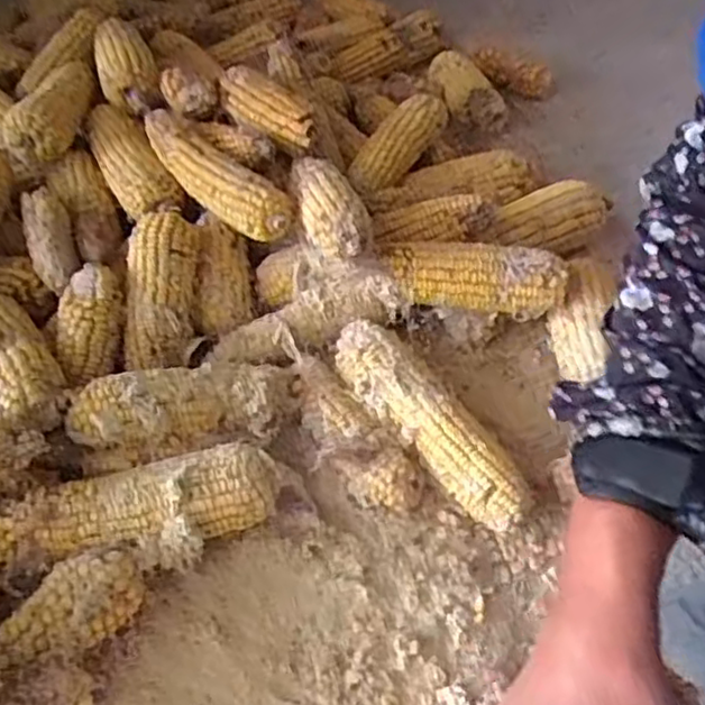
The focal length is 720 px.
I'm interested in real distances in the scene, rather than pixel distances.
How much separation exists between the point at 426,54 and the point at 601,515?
817mm

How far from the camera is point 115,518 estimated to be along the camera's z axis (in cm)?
49.0

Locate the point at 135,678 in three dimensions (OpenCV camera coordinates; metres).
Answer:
(-0.141, 0.211, 0.468)

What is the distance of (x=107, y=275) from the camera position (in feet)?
2.016

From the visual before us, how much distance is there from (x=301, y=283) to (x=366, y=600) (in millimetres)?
286

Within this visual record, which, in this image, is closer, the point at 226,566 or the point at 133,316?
the point at 226,566

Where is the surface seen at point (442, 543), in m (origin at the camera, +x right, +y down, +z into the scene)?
(0.066, 0.140, 0.527)

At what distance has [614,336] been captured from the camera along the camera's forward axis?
0.335 metres

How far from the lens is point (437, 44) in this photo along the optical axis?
0.981 m

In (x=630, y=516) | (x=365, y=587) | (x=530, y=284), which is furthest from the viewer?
(x=530, y=284)

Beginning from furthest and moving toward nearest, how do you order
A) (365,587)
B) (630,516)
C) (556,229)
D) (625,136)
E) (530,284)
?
(625,136), (556,229), (530,284), (365,587), (630,516)

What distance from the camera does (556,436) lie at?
587mm

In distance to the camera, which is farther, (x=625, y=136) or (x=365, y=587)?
(x=625, y=136)

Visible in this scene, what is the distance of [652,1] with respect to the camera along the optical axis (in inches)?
46.65

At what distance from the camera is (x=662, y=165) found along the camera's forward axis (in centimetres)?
35.5

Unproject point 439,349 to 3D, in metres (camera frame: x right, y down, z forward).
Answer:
(0.079, -0.003, 0.653)

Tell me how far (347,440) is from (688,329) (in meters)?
0.268

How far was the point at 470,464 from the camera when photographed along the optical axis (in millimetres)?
518

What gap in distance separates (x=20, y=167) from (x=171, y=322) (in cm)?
27.7

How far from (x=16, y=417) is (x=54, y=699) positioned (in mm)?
189

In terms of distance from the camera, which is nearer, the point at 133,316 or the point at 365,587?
the point at 365,587

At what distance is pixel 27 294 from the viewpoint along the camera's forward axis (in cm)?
64.7

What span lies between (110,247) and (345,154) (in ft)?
0.943
